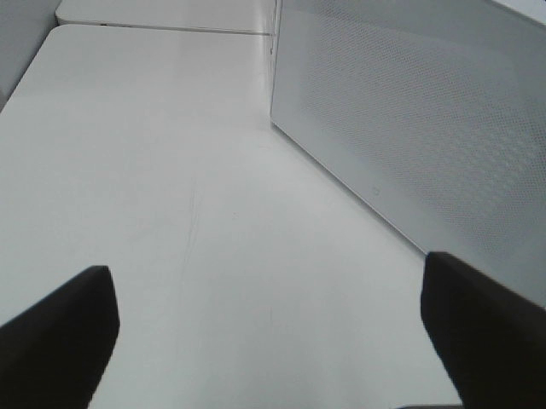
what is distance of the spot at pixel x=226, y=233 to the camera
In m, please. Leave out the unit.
0.431
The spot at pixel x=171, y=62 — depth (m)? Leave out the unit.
0.623
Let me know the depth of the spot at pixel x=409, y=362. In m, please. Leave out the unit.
0.357
